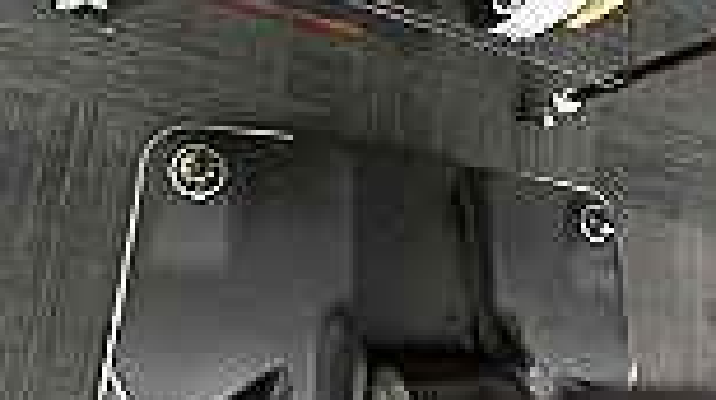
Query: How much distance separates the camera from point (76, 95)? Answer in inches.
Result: 24.8 in.
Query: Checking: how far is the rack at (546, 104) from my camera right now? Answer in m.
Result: 0.899 m.
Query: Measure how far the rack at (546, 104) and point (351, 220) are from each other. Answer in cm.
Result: 62.2 cm.
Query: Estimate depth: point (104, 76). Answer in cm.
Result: 64.8 cm.
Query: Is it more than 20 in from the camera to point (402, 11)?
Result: Yes.
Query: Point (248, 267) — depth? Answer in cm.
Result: 42.8 cm.
